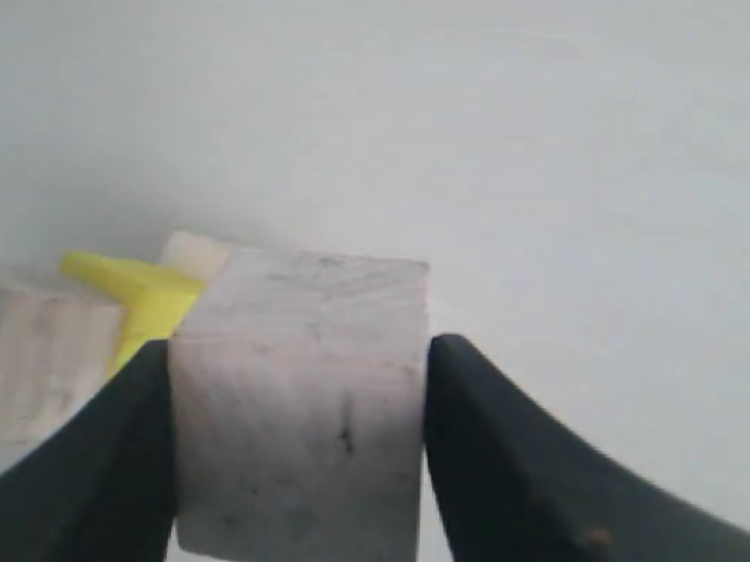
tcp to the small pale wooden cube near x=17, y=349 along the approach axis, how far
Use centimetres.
10.1
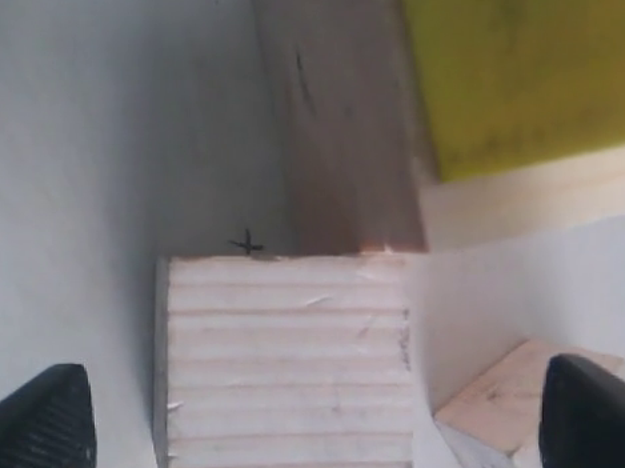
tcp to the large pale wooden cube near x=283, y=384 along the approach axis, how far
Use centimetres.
1.0
